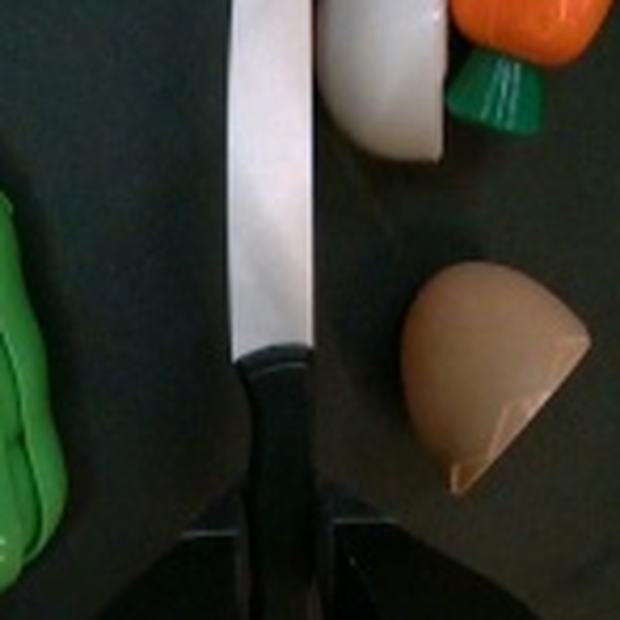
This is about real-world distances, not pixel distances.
> What's the as-the-crow-flies distance from point (69, 124) to point (94, 297)?
About 32 mm
> What's the z-distance of point (94, 297) from the camera?
About 165 mm
> What's the distance to point (69, 310) from the camera position?
About 164 mm
> I want to know how far point (111, 373) is from the camera.
About 169 mm
